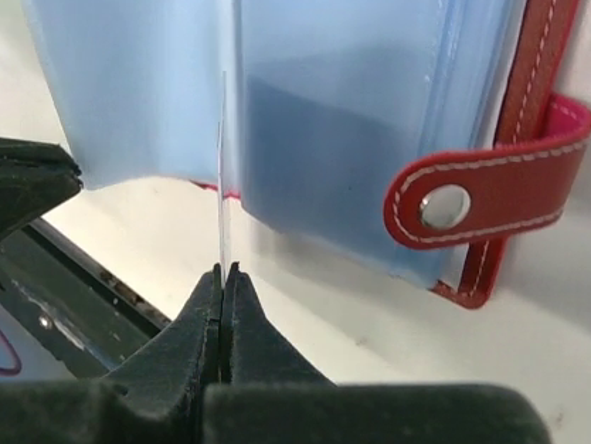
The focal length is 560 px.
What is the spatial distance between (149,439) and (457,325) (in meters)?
0.135

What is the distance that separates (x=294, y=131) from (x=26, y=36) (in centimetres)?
16.1

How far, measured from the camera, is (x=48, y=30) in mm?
149

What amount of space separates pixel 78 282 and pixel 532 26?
0.306 meters

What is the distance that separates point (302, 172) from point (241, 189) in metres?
0.030

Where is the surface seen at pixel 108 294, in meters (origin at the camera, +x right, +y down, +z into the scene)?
(-0.113, 0.044, 0.328)

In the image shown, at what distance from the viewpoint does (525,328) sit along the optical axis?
5.94 inches

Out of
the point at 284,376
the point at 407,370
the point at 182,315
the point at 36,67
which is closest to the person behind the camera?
the point at 284,376

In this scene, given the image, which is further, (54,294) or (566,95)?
(54,294)

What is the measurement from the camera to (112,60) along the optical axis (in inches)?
6.32

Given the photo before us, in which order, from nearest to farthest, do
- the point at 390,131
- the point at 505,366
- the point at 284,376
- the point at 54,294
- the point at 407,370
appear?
the point at 284,376 < the point at 390,131 < the point at 505,366 < the point at 407,370 < the point at 54,294

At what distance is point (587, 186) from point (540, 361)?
5.3cm

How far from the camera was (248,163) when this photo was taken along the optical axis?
0.178 m

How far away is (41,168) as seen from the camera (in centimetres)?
16.8

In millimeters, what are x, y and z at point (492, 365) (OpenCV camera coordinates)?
(56, 41, 164)

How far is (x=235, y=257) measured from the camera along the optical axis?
219mm

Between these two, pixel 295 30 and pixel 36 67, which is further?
pixel 36 67

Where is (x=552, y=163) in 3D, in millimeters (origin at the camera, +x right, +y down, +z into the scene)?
(46, -11, 105)

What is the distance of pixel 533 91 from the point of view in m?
0.118

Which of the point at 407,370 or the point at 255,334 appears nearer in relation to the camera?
the point at 255,334

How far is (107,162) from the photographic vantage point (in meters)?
0.179

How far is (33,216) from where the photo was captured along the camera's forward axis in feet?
0.582

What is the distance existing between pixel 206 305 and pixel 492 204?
2.34 inches
